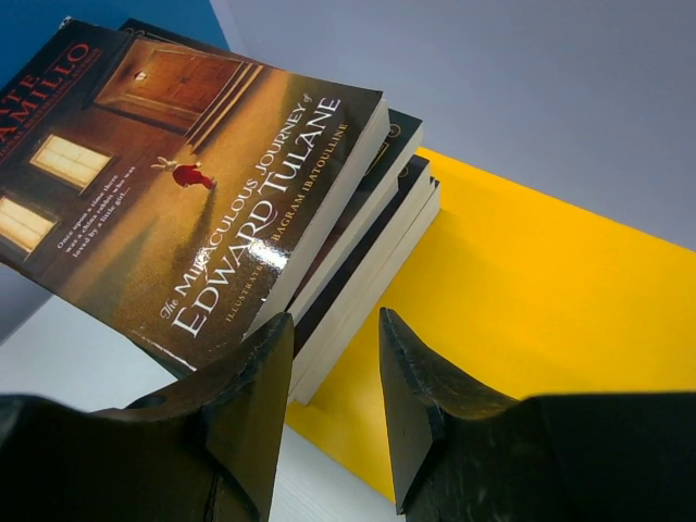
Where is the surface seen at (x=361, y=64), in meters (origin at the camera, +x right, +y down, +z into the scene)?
(0.014, -0.235, 0.505)

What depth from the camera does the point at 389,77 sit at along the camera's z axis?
1.601ft

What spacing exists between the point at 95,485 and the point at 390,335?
83 mm

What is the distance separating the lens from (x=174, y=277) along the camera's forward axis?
0.162 m

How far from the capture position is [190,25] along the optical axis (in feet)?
0.983

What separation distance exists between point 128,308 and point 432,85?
39.8cm

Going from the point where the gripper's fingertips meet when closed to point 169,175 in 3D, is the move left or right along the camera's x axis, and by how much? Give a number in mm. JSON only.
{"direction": "left", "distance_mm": 71}

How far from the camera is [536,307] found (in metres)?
0.234

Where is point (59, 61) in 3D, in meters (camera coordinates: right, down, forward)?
(-0.154, -0.108, 0.225)

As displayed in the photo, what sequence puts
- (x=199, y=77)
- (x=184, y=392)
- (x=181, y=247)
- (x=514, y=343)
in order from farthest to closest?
(x=514, y=343), (x=199, y=77), (x=181, y=247), (x=184, y=392)

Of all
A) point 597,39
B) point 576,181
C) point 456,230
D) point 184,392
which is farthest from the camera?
point 576,181

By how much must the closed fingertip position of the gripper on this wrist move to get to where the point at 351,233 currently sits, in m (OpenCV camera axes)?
(0.006, -0.032, 0.032)

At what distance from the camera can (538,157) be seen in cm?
41.7

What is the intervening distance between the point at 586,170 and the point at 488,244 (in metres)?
0.205

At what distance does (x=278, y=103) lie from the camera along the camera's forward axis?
183 millimetres

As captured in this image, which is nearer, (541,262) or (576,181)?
(541,262)

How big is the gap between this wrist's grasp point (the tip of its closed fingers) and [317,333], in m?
0.048

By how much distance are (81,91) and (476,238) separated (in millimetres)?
228

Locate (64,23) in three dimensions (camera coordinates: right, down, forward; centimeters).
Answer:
(-15.8, -13.4, 23.6)

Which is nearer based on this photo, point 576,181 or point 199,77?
point 199,77

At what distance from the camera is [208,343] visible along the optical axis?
15.0 centimetres

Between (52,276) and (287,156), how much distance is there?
106mm

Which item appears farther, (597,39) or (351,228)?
(597,39)

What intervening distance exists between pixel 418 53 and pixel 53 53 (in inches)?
13.09

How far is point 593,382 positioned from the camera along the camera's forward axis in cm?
21.2

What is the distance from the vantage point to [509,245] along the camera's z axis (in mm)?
254

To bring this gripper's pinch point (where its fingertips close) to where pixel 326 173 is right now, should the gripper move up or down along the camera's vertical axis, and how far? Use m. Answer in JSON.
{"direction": "up", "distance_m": 0.054}
